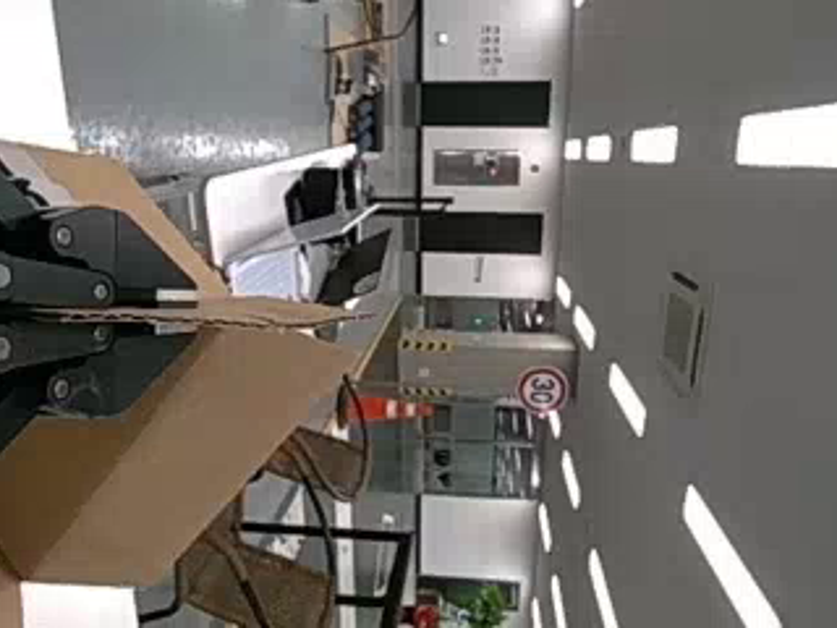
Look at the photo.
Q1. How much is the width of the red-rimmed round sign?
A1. 0.46 m.

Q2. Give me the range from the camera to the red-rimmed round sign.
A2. 5.28 m.

